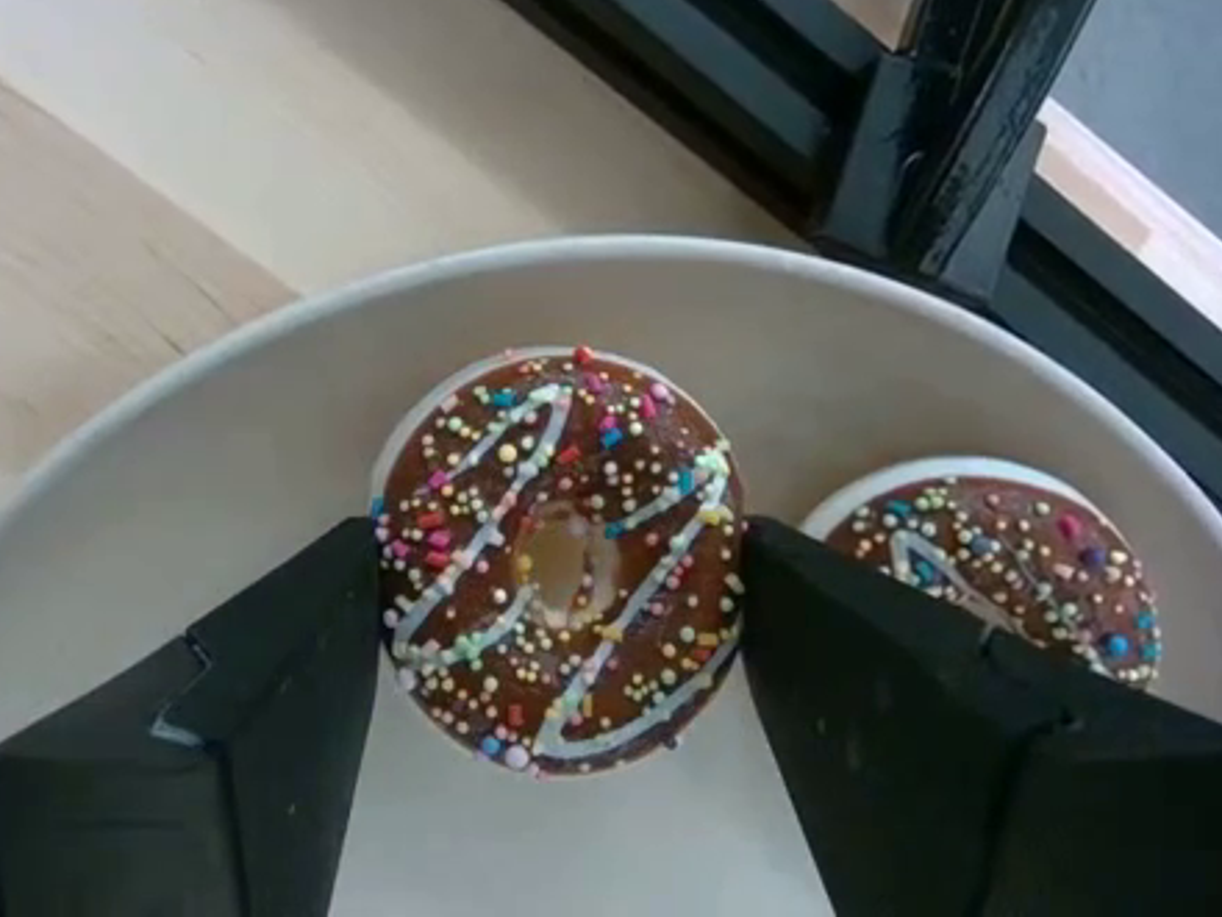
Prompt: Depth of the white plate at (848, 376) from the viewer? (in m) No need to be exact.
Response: About 0.11 metres.

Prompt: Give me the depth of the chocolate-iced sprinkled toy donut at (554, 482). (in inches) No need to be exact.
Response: Roughly 4 inches from the viewpoint.

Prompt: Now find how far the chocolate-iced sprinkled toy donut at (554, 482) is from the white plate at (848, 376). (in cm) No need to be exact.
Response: ~4 centimetres

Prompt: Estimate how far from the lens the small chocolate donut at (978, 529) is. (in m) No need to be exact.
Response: Roughly 0.11 metres.

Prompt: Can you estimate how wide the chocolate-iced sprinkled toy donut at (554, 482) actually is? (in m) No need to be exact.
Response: Just about 0.04 metres.

